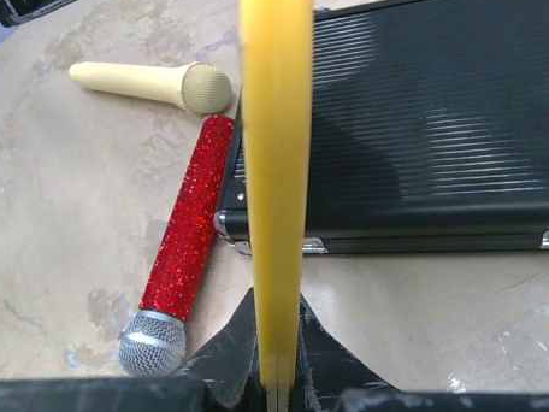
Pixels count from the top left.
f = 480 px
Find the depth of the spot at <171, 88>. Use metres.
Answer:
0.47
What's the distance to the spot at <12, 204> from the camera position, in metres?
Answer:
0.54
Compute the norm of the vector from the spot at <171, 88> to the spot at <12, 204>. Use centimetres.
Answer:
24
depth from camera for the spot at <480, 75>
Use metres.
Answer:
0.32
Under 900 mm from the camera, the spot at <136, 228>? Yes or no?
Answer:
yes
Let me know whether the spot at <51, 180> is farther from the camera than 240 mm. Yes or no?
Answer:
yes
